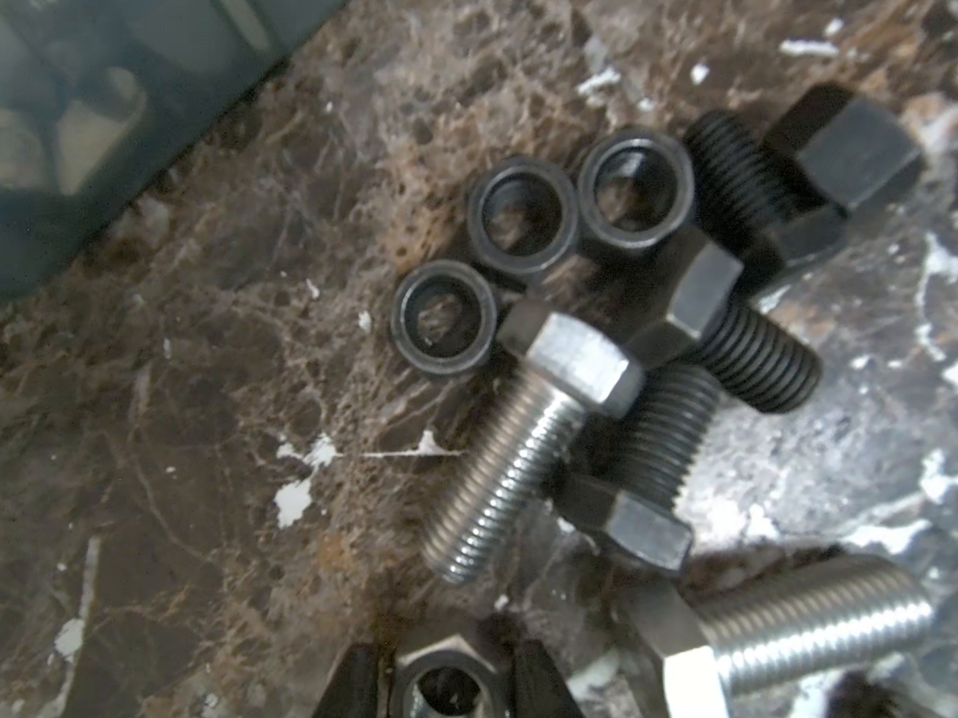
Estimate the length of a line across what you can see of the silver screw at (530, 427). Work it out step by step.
Actual span ≈ 4.9 cm
Endpoints: (444, 579), (588, 326)
Span in the image = √((588 - 444)² + (579 - 326)²) = 291 px
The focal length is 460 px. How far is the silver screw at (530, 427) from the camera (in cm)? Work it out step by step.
Distance from the camera = focal length × actual span / span in the image = 460 × 4.9 / 291 = 7.7 cm
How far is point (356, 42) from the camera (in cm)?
10.1
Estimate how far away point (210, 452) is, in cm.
10.5
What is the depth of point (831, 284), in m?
0.09
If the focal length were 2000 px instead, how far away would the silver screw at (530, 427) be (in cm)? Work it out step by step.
Distance from the camera = focal length × actual span / span in the image = 2000 × 4.9 / 291 = 33.7 cm
